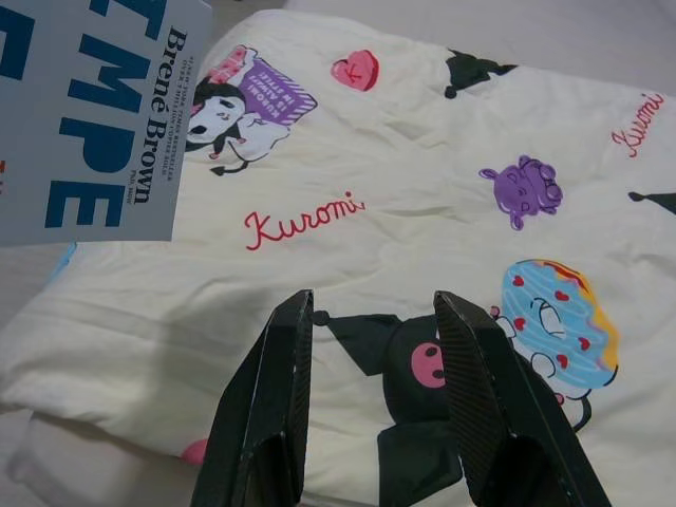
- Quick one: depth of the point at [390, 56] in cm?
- ~64.4 cm
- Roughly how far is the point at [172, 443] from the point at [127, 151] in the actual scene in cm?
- ~22.5 cm
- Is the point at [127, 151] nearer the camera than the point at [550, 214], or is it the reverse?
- The point at [127, 151]
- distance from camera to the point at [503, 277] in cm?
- ~45.5 cm
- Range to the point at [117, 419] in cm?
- ~34.5 cm
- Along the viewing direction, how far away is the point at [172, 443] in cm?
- ~33.5 cm
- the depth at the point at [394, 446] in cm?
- ~35.4 cm
